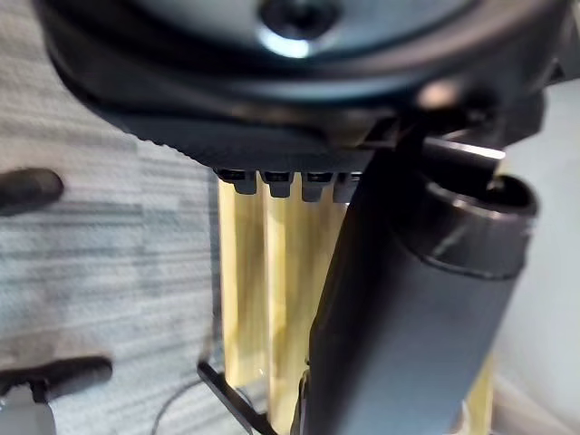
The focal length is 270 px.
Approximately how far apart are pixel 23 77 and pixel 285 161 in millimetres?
610

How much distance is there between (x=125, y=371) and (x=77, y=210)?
13.02 inches

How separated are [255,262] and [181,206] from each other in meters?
0.208

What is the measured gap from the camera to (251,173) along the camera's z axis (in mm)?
100

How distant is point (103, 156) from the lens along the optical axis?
498 mm

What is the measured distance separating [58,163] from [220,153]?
570 millimetres

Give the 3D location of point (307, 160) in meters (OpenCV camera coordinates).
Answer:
(0.001, -0.018, 0.069)

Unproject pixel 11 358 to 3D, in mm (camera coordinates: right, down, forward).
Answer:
(-488, 211, 432)

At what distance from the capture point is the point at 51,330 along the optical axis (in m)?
0.467

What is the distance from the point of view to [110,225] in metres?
0.513

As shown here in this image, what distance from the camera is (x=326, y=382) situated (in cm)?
6.1

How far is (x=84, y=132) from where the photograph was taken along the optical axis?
0.477 meters

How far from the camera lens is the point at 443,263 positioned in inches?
1.61

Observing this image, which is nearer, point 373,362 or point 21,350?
point 373,362

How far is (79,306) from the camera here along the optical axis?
0.492 m

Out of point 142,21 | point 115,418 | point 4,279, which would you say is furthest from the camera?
point 115,418

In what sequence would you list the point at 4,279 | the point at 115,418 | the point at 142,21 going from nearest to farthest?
the point at 142,21 < the point at 4,279 < the point at 115,418

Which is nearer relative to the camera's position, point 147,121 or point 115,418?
point 147,121

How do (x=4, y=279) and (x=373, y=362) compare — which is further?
(x=4, y=279)

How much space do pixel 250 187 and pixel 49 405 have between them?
0.591 m

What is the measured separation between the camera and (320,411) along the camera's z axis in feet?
0.227

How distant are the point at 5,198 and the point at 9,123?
122 mm

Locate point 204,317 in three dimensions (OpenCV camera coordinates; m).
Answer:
(-0.236, 0.205, 0.643)
